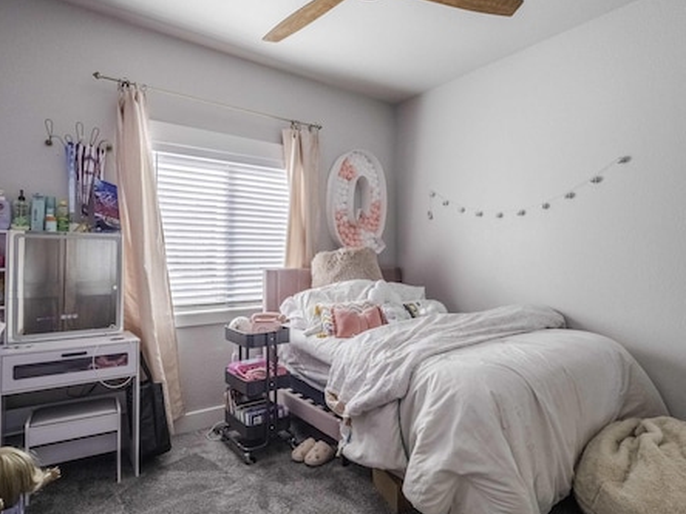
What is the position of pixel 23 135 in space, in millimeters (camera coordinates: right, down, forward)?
(-1784, -686, 2546)

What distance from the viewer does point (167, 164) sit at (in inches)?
120

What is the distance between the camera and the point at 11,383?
2.07m

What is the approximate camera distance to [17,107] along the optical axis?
2.53m

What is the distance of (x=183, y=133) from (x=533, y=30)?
96.9 inches

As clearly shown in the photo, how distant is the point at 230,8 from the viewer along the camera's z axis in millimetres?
2648

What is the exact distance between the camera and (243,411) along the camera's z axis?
266 centimetres

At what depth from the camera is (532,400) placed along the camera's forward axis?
175 cm

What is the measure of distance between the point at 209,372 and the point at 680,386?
2940 millimetres

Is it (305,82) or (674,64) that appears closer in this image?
(674,64)

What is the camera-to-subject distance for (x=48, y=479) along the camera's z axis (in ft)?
4.20

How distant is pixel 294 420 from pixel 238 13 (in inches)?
106

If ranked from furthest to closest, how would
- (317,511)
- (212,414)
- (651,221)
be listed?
(212,414) > (651,221) > (317,511)

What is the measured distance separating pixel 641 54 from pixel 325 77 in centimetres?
225

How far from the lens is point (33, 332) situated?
2296 mm

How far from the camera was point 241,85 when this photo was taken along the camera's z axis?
3311 millimetres

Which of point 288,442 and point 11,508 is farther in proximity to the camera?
point 288,442

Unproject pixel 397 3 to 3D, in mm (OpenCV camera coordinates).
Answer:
(328, -1484, 2535)

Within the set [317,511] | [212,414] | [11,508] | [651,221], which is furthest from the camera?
[212,414]

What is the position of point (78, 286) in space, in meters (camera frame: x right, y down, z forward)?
(-1.43, 0.16, 2.45)

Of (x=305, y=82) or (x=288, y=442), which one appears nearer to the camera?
(x=288, y=442)

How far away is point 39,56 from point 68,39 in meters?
0.20

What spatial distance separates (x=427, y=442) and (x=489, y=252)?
203 centimetres
